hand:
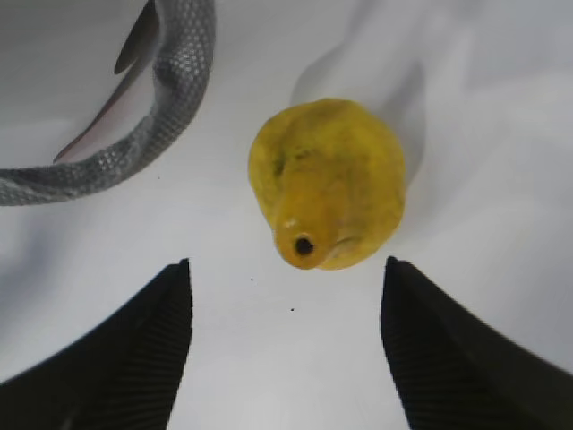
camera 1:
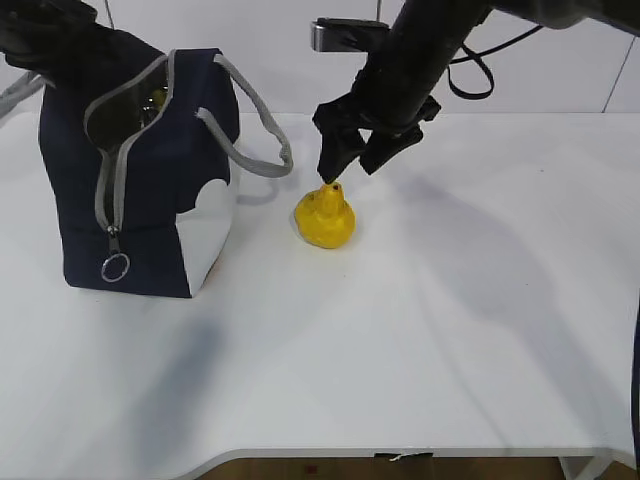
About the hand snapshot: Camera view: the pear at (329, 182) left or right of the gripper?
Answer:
Right.
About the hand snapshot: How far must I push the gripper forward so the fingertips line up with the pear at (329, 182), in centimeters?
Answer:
4.6 cm.
